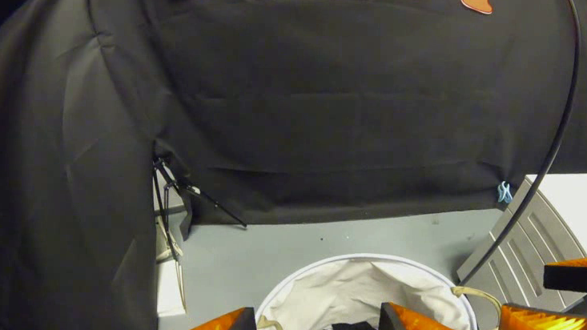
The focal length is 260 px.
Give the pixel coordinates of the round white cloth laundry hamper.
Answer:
(365, 263)

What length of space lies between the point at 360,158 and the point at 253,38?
0.590 meters

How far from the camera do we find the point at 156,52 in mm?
663

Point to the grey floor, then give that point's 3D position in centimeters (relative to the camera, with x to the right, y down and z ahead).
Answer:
(252, 261), at (-16.6, 42.2, 92.4)

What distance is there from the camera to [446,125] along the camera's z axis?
0.784 m

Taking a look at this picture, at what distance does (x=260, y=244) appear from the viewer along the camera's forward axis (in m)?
0.997

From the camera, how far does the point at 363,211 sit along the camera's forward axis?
1.068 meters

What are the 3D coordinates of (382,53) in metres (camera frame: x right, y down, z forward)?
(0.248, -0.382, 0.657)

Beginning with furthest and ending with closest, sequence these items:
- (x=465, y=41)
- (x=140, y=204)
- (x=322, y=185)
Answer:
(x=322, y=185) > (x=140, y=204) > (x=465, y=41)

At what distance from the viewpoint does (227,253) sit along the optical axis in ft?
3.132

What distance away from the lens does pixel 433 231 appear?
99.6cm

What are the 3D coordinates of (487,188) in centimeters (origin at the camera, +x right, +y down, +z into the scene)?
(87.7, 8.9, 92.0)

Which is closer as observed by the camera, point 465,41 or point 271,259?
point 465,41

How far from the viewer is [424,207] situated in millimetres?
1034

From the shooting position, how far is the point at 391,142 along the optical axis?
33.74 inches

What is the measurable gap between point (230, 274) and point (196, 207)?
1.130 ft

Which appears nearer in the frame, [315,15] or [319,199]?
[315,15]

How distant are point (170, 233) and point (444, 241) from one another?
1.166 meters

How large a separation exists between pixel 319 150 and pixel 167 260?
77.4 centimetres
